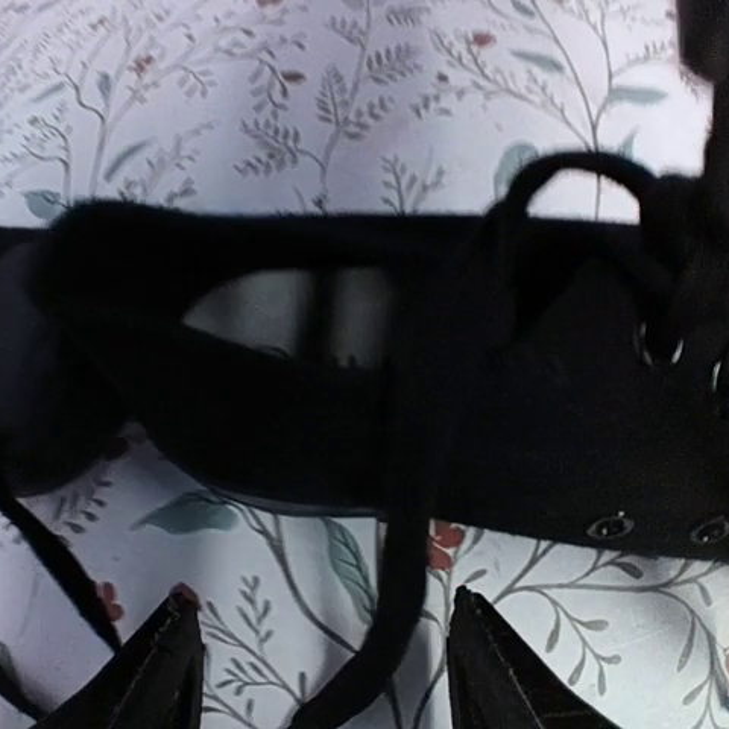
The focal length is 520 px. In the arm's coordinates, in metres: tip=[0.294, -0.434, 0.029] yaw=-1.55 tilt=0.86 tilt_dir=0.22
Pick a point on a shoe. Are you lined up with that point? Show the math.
Shoe: at (684, 357)
Where the gripper would land, going straight down: (348, 608)
Error right in the image ≈ 0.061 m
Error up in the image ≈ 0.036 m
Image right, in the arm's axes = (cos(yaw), sin(yaw)) = (cos(-1.55), sin(-1.55)) = (0.021, -1.000)
Image up, in the arm's axes = (-sin(yaw), cos(yaw)) = (1.000, 0.021)
Move = error right × image right + error up × image up = 0.061 × (0.021, -1.000) + 0.036 × (1.000, 0.021) = (0.037, -0.060) m
Goal = tip + move = (0.294, -0.434) + (0.037, -0.060) = (0.331, -0.494) m
Distance to move = √(0.037² + (-0.060)²) = 0.070 m
Lined up (within 0.02 m)? 0.070 ≥ 0.02, so no
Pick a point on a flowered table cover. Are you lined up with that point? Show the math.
Flowered table cover: at (198, 105)
Where the gripper would land, going straight down: (348, 608)
Error right in the image ≈ -0.061 m
Error up in the image ≈ 0.186 m
Image right, in the arm's axes = (cos(yaw), sin(yaw)) = (cos(-1.55), sin(-1.55)) = (0.021, -1.000)
Image up, in the arm's axes = (-sin(yaw), cos(yaw)) = (1.000, 0.021)
Move = error right × image right + error up × image up = -0.061 × (0.021, -1.000) + 0.186 × (1.000, 0.021) = (0.185, 0.065) m
Goal = tip + move = (0.294, -0.434) + (0.185, 0.065) = (0.479, -0.369) m
Distance to move = √(0.185² + 0.065²) = 0.196 m
Lined up (within 0.02 m)? 0.196 ≥ 0.02, so no
